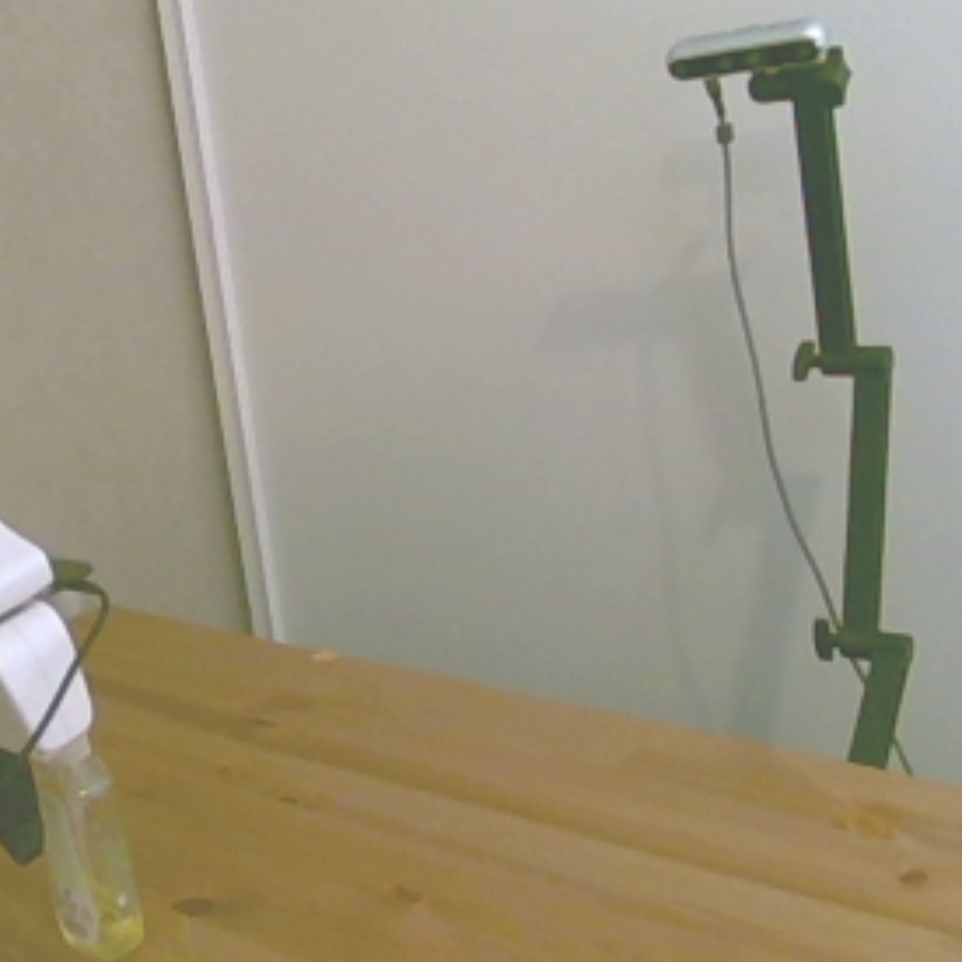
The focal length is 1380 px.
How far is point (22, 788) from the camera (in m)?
0.796
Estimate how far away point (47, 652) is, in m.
0.709
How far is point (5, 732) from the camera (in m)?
0.730
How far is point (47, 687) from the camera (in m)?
0.707
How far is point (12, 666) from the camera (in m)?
0.697
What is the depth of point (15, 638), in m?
0.702
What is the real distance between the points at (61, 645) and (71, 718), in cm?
3.9
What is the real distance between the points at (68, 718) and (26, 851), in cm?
14.0
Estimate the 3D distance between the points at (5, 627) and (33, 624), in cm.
1.4
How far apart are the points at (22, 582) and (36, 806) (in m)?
0.172
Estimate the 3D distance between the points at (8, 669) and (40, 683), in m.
0.019
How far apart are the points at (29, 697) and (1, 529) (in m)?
0.097
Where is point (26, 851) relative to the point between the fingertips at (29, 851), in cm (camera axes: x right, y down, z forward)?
0.0, -0.4, -1.2
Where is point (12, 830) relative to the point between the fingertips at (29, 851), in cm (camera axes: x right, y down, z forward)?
-0.5, -1.9, -2.3
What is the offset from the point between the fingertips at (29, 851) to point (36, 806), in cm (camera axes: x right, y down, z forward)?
0.7, -3.1, -1.4
